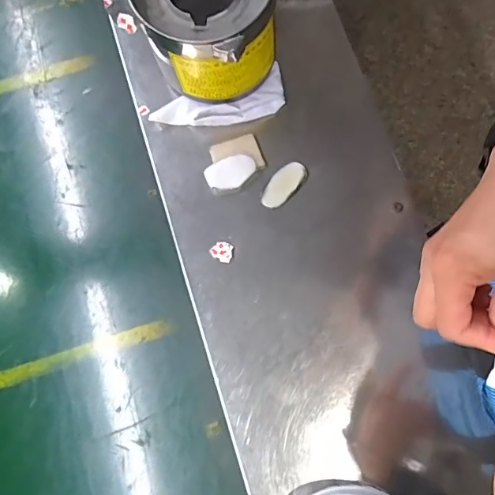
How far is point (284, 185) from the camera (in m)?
0.505
